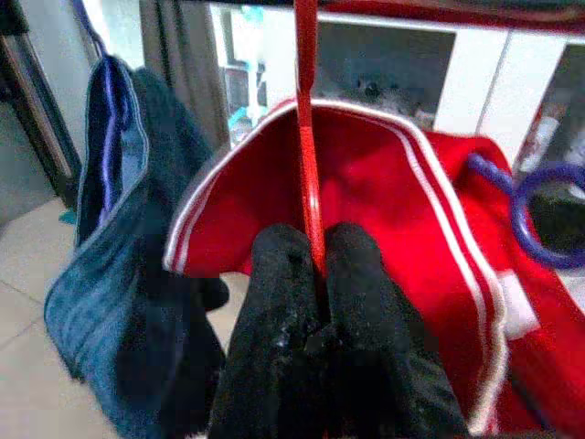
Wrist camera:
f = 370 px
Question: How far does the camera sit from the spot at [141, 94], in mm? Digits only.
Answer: 226

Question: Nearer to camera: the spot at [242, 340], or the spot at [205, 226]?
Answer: spot at [242, 340]

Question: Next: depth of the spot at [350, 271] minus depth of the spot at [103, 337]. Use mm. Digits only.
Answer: -99

